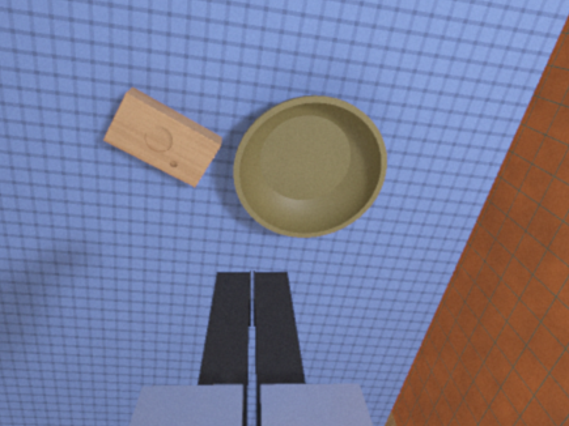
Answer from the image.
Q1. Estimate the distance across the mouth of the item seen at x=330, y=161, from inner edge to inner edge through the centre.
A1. Roughly 11.9cm.

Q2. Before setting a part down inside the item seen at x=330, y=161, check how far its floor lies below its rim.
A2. Roughly 2.9cm.

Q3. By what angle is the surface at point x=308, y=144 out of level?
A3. Roughly 0°.

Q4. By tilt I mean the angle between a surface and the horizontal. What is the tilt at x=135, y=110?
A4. Roughly 0°.

